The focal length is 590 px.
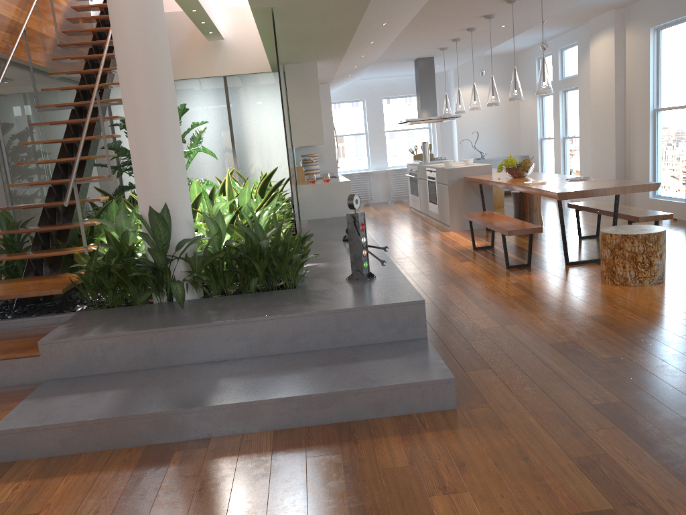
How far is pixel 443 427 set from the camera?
8.51ft

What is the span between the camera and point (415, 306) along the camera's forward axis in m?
3.28

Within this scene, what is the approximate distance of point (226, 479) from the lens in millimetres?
2334

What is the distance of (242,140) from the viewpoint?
791 cm

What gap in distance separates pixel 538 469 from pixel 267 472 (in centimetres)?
104

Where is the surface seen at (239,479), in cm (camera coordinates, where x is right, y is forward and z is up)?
(-41, 233, -87)

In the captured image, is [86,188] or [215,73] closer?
[86,188]

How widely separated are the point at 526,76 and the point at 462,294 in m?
8.11

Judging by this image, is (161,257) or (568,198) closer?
(161,257)

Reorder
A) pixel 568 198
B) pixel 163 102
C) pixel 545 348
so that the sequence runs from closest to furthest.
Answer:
pixel 545 348 → pixel 163 102 → pixel 568 198

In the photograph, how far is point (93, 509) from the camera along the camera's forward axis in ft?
7.28

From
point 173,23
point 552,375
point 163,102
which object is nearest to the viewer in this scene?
point 552,375

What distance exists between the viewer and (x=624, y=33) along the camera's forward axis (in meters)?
7.98

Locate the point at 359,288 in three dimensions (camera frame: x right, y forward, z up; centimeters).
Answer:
(10, 367, -19)

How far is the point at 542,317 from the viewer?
3970 millimetres

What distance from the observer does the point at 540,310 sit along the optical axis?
413 cm

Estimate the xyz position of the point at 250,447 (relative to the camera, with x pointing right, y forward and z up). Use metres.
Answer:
(-0.40, 2.57, -0.82)

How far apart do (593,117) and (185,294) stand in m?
7.38

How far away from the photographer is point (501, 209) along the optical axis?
9649 millimetres

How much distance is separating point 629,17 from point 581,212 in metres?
2.64

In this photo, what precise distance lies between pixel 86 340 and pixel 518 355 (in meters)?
2.36

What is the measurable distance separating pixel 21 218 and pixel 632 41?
298 inches

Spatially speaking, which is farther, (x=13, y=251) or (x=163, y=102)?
(x=13, y=251)
